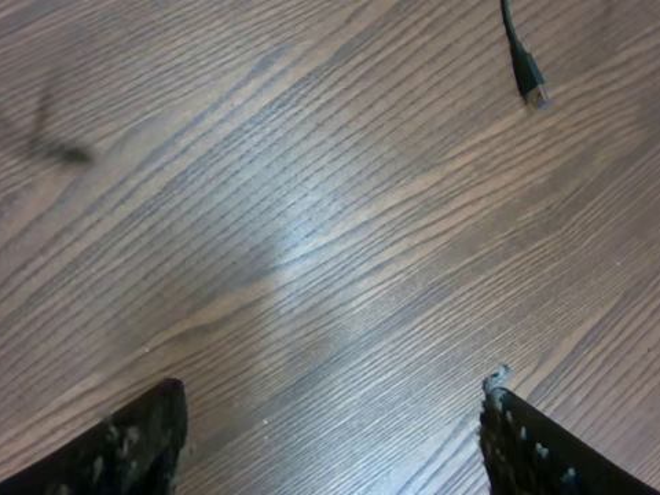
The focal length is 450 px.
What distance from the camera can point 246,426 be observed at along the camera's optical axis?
0.948ft

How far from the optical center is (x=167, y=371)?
0.28 meters

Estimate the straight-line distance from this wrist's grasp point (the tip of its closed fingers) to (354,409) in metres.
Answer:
0.22

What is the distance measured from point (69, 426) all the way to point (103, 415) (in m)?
0.02

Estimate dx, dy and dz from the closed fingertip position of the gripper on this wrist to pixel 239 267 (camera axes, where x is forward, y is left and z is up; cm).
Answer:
(19.5, 6.0, 2.1)

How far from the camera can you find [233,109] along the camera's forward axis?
29.2cm

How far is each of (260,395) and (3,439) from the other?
15.1 cm

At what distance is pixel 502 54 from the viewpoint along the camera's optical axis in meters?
0.33

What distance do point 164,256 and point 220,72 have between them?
0.408ft

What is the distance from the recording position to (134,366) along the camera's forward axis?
0.28m

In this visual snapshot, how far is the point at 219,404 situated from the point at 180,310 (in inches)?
2.58

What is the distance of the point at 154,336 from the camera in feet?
0.92

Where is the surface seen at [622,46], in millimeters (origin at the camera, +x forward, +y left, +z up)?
(342, -230, 159)

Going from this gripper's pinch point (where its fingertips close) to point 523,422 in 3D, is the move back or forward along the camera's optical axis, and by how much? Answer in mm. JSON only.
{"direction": "back", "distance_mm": 20}

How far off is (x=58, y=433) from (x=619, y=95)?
45.9 centimetres

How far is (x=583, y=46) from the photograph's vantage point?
337 millimetres

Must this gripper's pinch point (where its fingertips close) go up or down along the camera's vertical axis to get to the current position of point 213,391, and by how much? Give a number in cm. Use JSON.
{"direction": "down", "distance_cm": 5.8}

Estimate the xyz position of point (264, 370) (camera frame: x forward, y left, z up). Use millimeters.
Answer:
(291, 42, -80)

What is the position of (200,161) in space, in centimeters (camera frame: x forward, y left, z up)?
(28.8, 8.3, 5.5)

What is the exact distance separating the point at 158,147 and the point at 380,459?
25.3 cm

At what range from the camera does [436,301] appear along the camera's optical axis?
0.31 meters

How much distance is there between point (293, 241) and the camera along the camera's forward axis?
297 mm

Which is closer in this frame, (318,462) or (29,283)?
(29,283)
